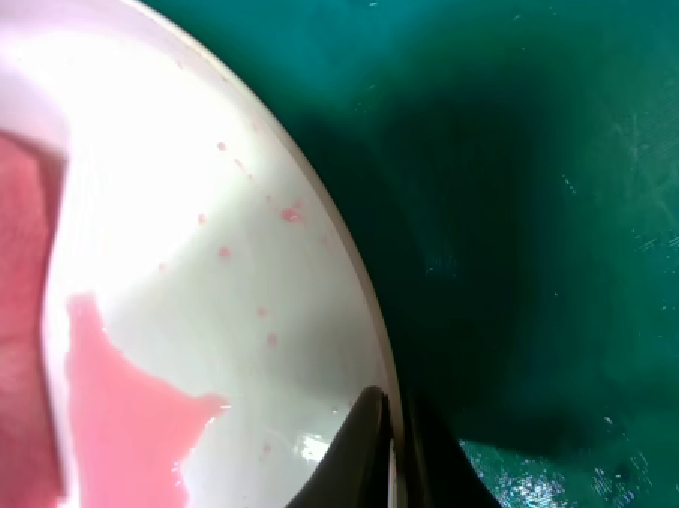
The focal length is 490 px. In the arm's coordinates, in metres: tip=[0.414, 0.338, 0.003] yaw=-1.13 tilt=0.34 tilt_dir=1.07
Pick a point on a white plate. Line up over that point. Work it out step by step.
White plate: at (57, 65)
Going straight down, the gripper lands at: (401, 396)
Error right in the picture: about -0.078 m
Error up in the picture: about 0.070 m
Picture right, in the arm's axes = (cos(yaw), sin(yaw)) = (cos(-1.13), sin(-1.13)) = (0.427, -0.904)
Picture up, in the arm's axes = (-sin(yaw), cos(yaw)) = (0.904, 0.427)
Move = error right * picture right + error up * picture up = -0.078 * (0.427, -0.904) + 0.070 * (0.904, 0.427) = (0.030, 0.100) m
New position = tip + move = (0.414, 0.338) + (0.030, 0.100) = (0.444, 0.438) m
Distance to move = sqrt(0.030^2 + 0.100^2) = 0.104 m
Lined up to begin with (within 0.02 m)? 0.104 >= 0.02, so no
